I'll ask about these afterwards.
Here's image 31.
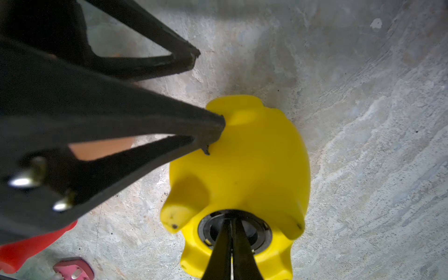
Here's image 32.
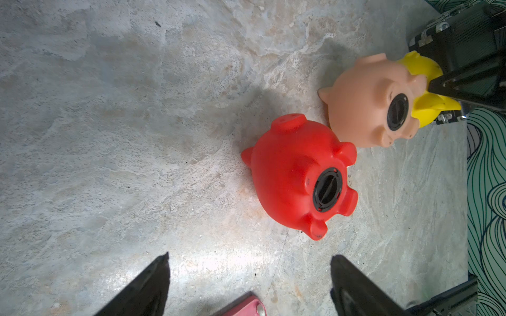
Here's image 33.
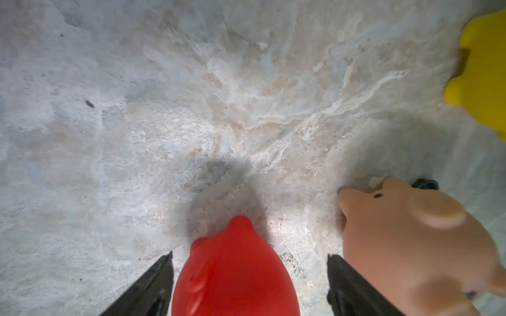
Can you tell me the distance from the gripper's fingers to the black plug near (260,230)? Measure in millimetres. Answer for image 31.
19 millimeters
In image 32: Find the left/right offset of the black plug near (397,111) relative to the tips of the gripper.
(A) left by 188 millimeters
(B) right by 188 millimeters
B
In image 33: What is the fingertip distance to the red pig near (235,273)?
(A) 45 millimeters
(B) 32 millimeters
A
